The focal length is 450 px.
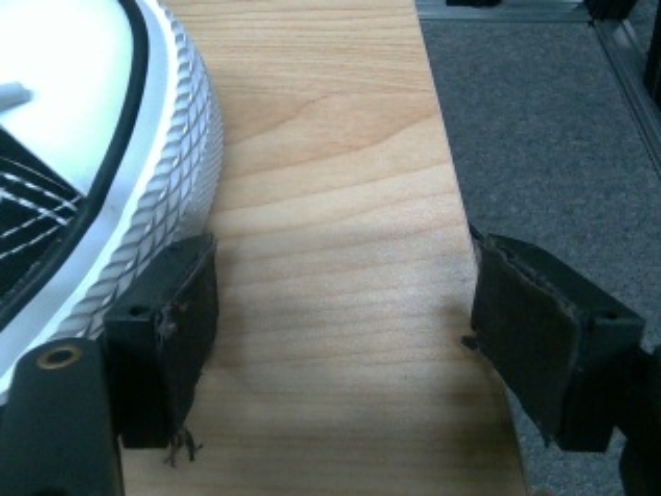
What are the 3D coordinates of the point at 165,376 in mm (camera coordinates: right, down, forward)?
(-23, 18, 63)

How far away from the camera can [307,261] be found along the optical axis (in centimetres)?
11.5

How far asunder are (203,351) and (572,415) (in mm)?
61

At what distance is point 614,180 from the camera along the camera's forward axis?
34.75 inches

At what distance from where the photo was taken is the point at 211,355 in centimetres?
10.2

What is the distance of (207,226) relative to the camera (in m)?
0.119

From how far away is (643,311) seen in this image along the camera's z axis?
2.474ft

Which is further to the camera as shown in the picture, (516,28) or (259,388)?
(516,28)

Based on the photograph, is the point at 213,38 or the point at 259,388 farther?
the point at 213,38

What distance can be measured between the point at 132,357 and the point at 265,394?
4.3 centimetres

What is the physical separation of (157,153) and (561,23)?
51.06 inches

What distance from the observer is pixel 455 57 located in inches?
41.14

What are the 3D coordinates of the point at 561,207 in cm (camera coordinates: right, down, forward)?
(41.8, -7.4, 84.7)

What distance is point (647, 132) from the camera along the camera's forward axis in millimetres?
949

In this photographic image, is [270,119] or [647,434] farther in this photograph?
[270,119]

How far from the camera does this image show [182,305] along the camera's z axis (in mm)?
69

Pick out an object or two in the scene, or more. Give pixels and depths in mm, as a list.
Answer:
- black-and-white sneaker (17, 207): 81 mm
